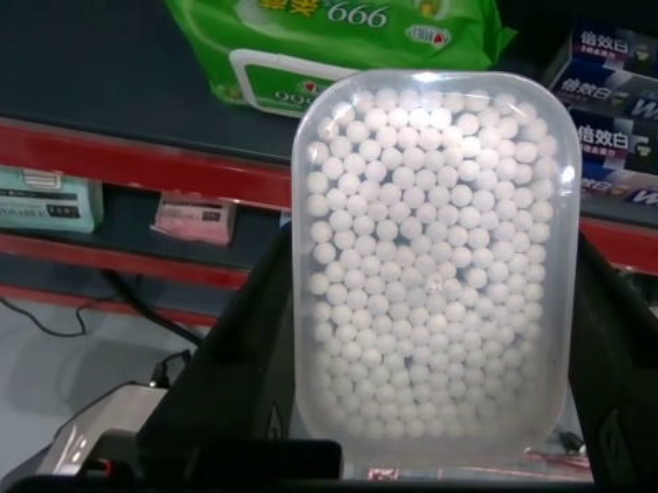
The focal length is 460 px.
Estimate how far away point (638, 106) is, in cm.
36.5
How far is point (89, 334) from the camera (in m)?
1.275
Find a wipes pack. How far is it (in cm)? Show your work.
Pixel: (336, 55)
Opposite edges: (196, 58), (496, 58)
Size in pixels = 496 - 196 = 300 px
Physical size: about 19.3 cm
Distance from the camera = focal length * physical size / size in pixels = 460 * 19.3 / 300 = 29.6 cm
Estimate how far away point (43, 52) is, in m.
0.359
